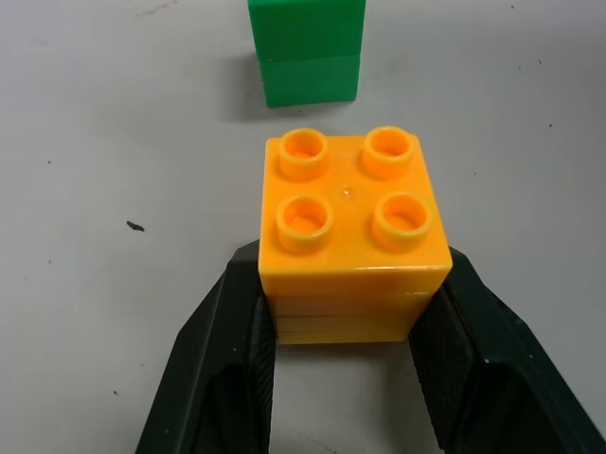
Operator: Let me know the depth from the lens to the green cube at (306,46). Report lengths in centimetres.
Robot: Close to 10.9 centimetres.
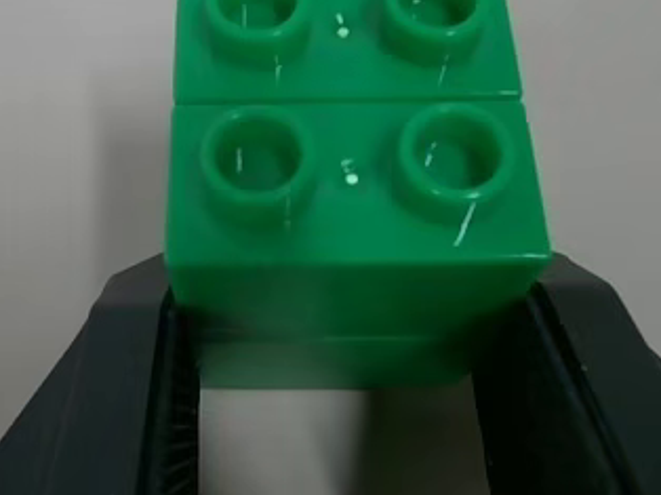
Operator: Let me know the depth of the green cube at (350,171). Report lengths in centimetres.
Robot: Close to 7.8 centimetres.
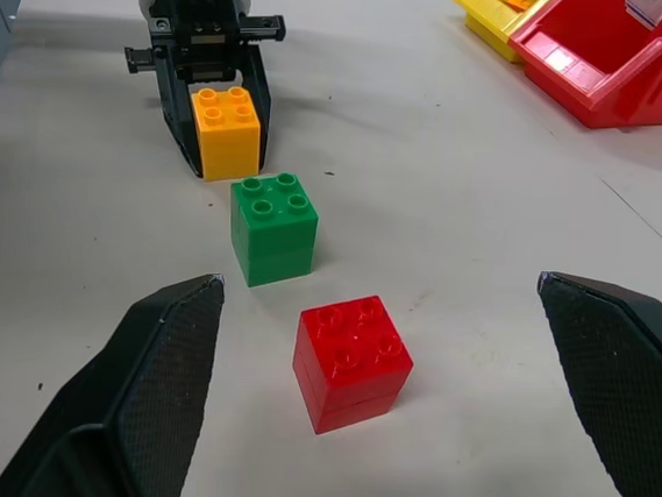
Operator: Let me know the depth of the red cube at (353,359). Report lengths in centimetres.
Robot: Close to 15.1 centimetres.
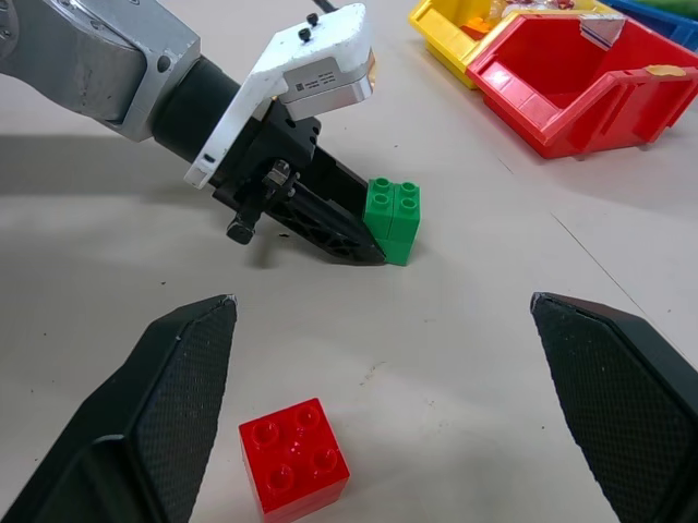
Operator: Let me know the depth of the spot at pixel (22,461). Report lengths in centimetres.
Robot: Close to 15.7 centimetres.
